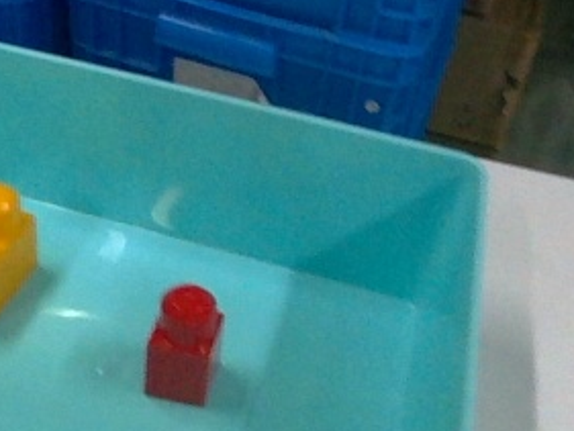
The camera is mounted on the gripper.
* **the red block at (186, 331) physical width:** 3.1 centimeters
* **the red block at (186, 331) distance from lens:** 37.8 centimeters
